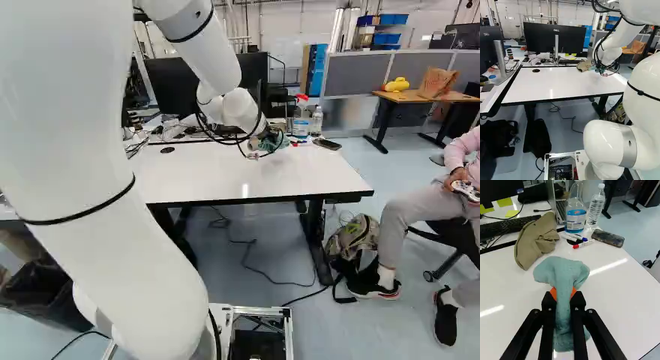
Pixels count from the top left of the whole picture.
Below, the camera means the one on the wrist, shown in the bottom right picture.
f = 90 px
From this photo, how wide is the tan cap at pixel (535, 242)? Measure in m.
About 0.282 m across.

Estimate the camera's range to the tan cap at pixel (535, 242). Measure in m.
Somewhere near 0.413 m.

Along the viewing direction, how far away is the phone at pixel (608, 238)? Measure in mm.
About 469 mm.

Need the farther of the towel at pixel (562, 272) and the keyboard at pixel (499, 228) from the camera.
It's the keyboard.

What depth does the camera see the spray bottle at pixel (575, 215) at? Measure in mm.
Around 427 mm.

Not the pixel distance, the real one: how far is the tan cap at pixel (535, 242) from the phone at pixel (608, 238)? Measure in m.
I'd say 0.373 m.

